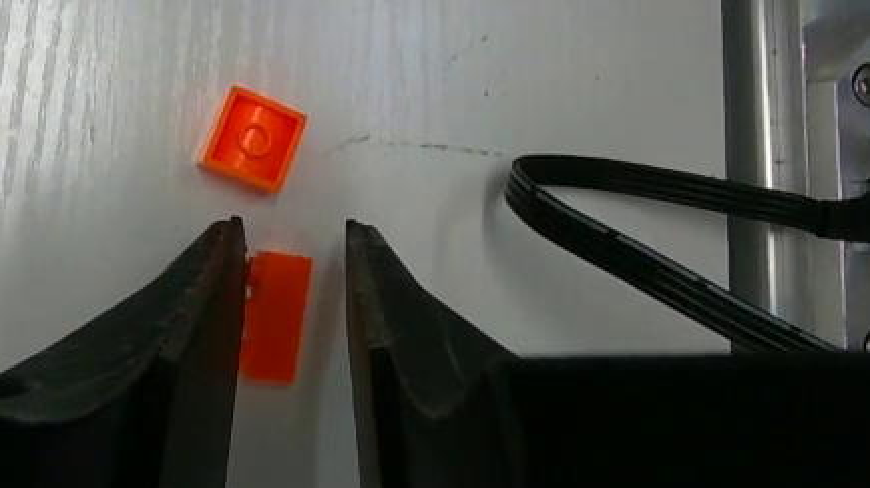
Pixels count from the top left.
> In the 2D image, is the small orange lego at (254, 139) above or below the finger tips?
above
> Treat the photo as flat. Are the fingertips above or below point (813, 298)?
above
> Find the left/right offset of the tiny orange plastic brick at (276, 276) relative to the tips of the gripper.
3mm left
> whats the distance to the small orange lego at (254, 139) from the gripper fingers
21mm
